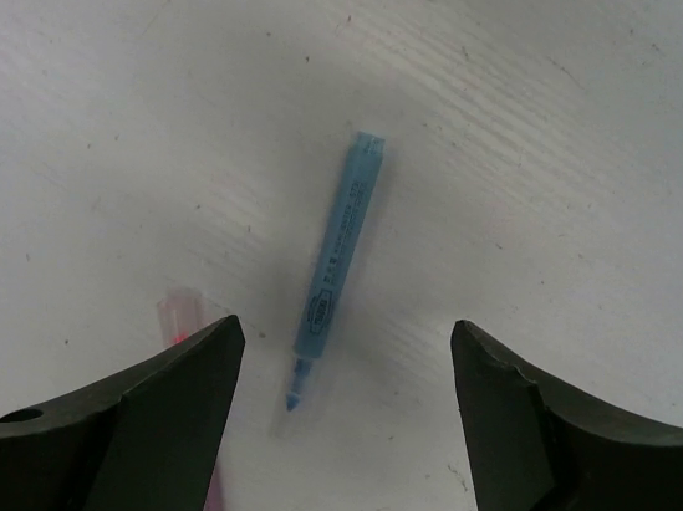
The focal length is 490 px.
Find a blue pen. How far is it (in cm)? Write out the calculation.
Position in the image: (335, 269)
Edge pixels: (314, 268), (345, 277)
Size in pixels = √((345 − 314)² + (277 − 268)²) = 32 px
True size ≈ 1.2 cm
Distance = focal length × true size / size in pixels = 490 × 1.2 / 32 = 18.4 cm
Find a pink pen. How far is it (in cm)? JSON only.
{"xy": [179, 312], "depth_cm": 18.2}
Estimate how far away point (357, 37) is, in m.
0.151
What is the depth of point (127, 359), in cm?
18.9
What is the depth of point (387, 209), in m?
0.168
